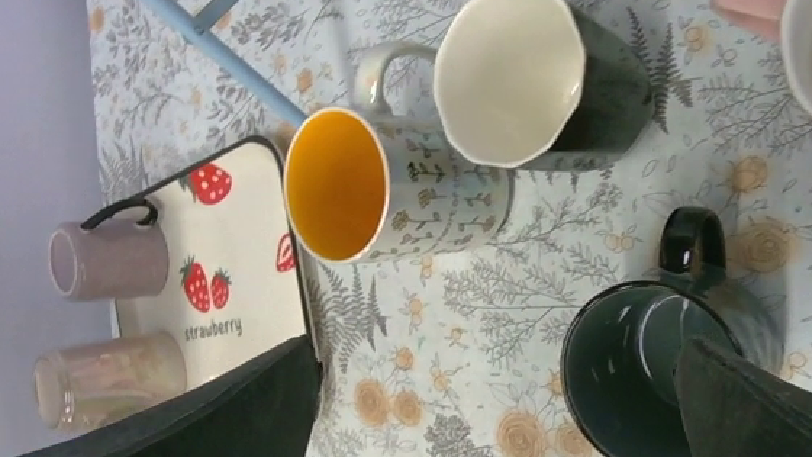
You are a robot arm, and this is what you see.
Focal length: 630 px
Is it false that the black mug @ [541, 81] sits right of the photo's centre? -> no
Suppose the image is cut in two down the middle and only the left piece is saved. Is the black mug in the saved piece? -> no
